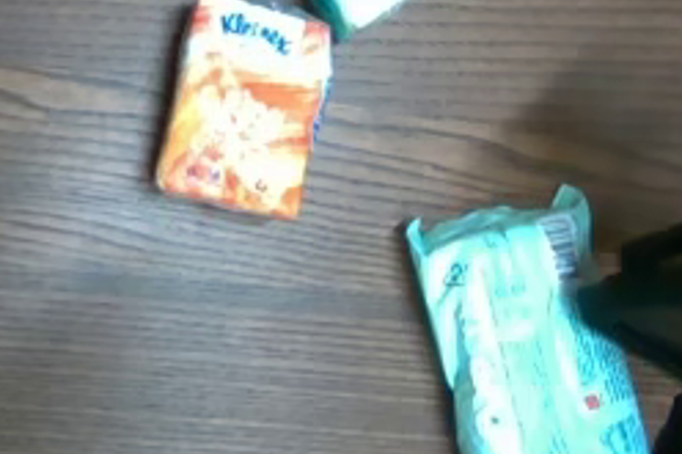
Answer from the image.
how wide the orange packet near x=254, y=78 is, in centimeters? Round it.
About 5 centimeters.
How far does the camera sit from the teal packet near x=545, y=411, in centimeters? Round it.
About 34 centimeters.
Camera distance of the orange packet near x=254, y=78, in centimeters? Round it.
About 32 centimeters.
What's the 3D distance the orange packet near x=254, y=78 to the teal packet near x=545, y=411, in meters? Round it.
About 0.17 meters.
